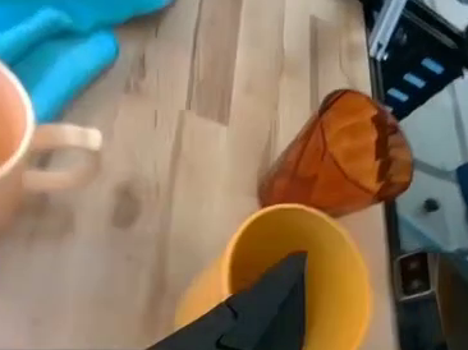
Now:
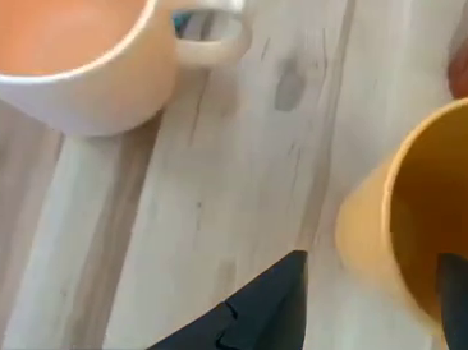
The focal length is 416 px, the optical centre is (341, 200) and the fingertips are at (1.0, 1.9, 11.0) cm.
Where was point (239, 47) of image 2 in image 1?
[86, 177]
